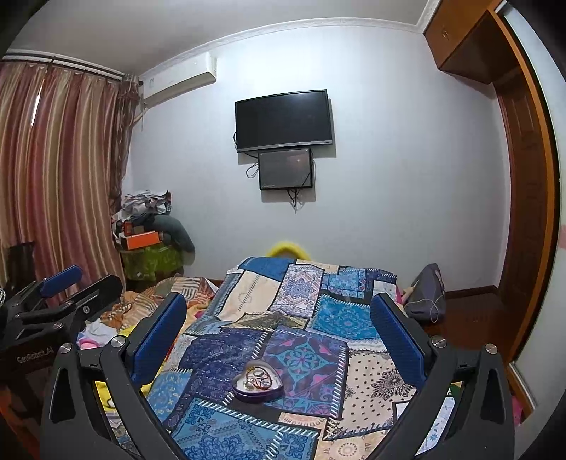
How much distance separates the camera from the grey bag at (426, 294)? (in metres) Format: JSON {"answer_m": 1.27}
For the log: distance between the grey bag at (426, 294) and pixel (331, 186)? (in metres) Format: JSON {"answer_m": 1.08}
Depth ordering question: pixel (427, 187) in front of pixel (440, 321) relative to the camera? Format: JSON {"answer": false}
What's the spatial distance between pixel (357, 86) and pixel (94, 179)? (in metres) Format: JSON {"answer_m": 2.38}
Tell me the distance from the viewpoint to pixel (331, 186). (in metres) Format: JSON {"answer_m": 1.56}
So how far is pixel (427, 187) from pixel (383, 144)? (in metres) Format: JSON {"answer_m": 0.48}
